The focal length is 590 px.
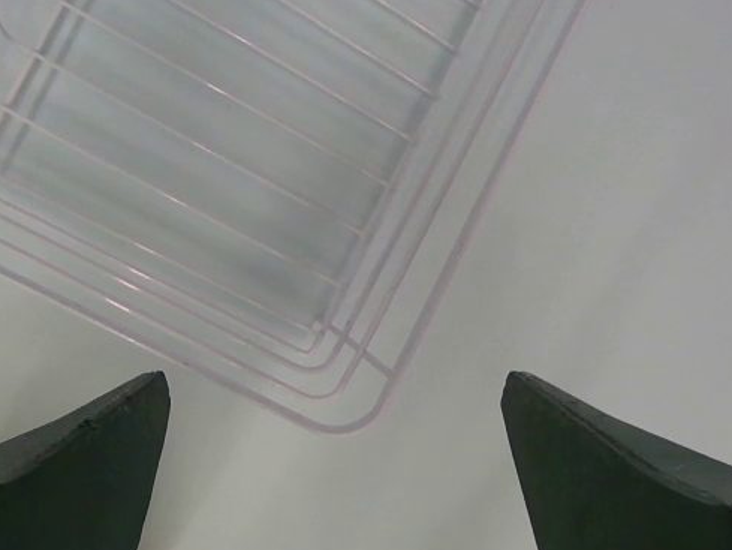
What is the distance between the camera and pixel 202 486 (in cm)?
32.6

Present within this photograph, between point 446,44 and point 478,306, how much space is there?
0.500ft

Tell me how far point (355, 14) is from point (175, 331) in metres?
0.205

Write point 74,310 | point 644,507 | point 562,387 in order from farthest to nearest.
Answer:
point 562,387 > point 74,310 > point 644,507

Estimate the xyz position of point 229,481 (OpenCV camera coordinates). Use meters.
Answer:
(-0.079, 0.118, 0.329)

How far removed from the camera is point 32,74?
30.9 centimetres

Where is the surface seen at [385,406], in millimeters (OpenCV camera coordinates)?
(11, 77, 345)

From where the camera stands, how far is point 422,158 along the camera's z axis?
349 mm

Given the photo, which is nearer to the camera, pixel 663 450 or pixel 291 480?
pixel 663 450

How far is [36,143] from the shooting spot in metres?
0.310

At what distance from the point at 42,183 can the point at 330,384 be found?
7.55 inches

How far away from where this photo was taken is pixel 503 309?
35.8 cm

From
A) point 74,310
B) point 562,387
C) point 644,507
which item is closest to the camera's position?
point 644,507

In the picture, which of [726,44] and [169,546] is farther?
[726,44]

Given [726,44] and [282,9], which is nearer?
[282,9]

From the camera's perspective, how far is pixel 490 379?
1.170ft

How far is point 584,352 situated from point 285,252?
19.3 centimetres

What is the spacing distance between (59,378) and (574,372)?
11.87 inches

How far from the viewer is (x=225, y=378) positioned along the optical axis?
0.328m

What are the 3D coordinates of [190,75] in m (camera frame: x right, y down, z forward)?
(-0.096, -0.109, 0.324)

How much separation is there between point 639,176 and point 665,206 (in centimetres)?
2.6

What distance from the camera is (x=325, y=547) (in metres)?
0.339

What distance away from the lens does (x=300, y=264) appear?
1.104 feet
